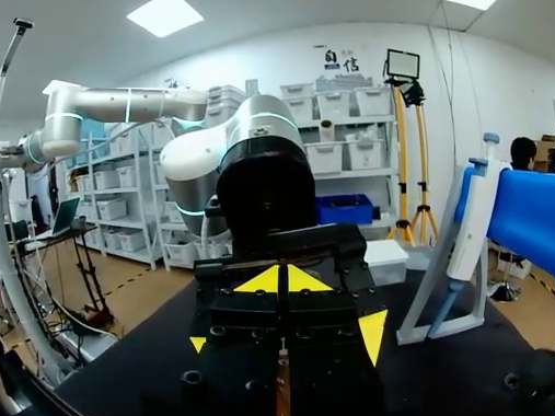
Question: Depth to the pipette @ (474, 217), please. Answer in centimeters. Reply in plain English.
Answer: Measured from the camera, the pipette @ (474, 217) is 15.2 centimeters away.

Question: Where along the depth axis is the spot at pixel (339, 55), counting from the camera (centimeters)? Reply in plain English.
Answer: The estimated depth of the spot at pixel (339, 55) from the camera is 198.2 centimeters.

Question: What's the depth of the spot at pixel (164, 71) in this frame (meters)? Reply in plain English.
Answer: The distance from the camera to the spot at pixel (164, 71) is 2.492 meters.

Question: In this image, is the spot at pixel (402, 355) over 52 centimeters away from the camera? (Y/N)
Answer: N

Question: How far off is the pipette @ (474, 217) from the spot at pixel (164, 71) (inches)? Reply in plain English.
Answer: Measured in 3D, the distance from the spot at pixel (164, 71) to the pipette @ (474, 217) is 136.0 inches.

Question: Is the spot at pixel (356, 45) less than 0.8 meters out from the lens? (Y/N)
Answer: N

